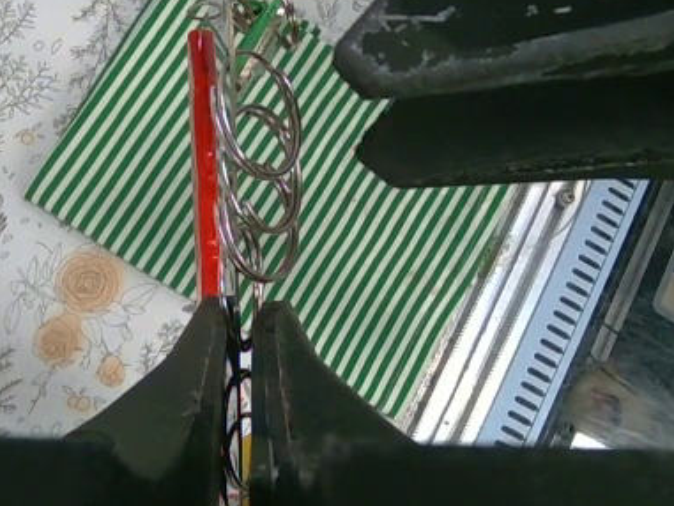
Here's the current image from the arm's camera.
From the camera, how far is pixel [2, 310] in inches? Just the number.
16.0
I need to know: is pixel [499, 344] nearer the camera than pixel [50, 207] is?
no
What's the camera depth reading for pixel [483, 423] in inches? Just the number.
19.0
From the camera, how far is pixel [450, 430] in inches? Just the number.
18.8
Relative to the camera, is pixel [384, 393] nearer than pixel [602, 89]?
no
